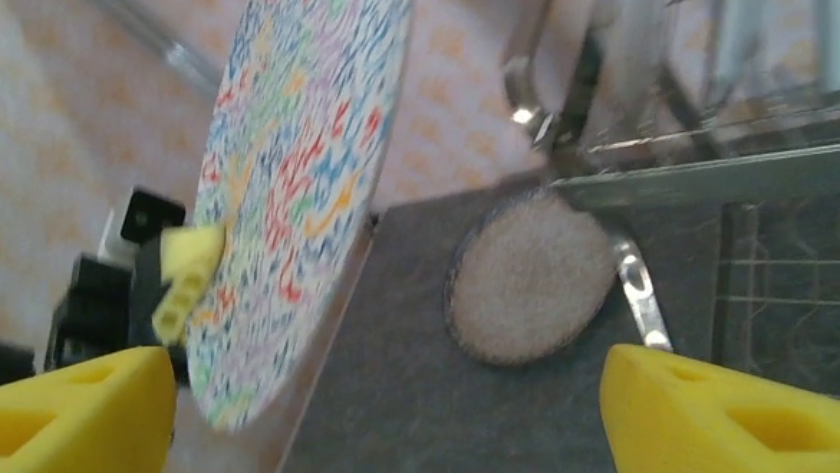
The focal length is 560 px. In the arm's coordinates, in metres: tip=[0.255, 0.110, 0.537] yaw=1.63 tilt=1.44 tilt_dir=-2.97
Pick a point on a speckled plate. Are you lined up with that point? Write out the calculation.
Speckled plate: pixel (309, 94)
Where the gripper would land, going straight down: below the image
Error right in the image ≈ -0.041 m
Error up in the image ≈ 0.143 m
Image right, in the arm's axes = (cos(yaw), sin(yaw)) = (cos(1.63), sin(1.63)) = (-0.059, 0.998)
Image up, in the arm's axes = (-sin(yaw), cos(yaw)) = (-0.998, -0.059)
Move = error right * image right + error up * image up = -0.041 * (-0.059, 0.998) + 0.143 * (-0.998, -0.059) = (-0.140, -0.049) m
Goal = tip + move = (0.255, 0.110) + (-0.140, -0.049) = (0.115, 0.061) m
Distance to move = sqrt((-0.140)^2 + (-0.049)^2) = 0.148 m
Lined up (within 0.02 m)? 0.148 >= 0.02, so no
